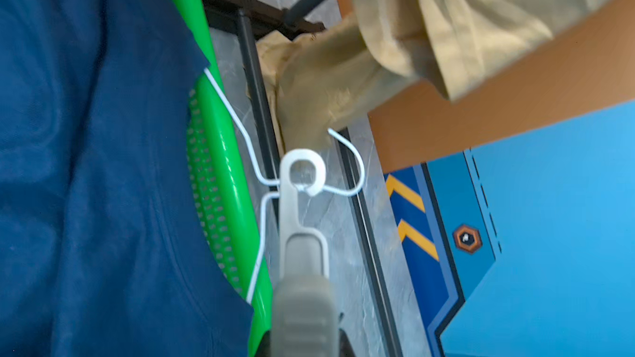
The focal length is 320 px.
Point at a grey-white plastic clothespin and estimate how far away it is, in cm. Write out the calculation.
Position in the image: (306, 320)
Opposite edges: (272, 302), (335, 302)
Size in the image = 335 - 272 = 63 px
True size ~ 1.2 cm
Depth = focal length * true size / size in the image = 320 * 1.2 / 63 = 6.1 cm
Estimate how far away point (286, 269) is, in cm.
8.6
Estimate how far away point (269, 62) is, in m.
0.43
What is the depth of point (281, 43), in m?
0.43
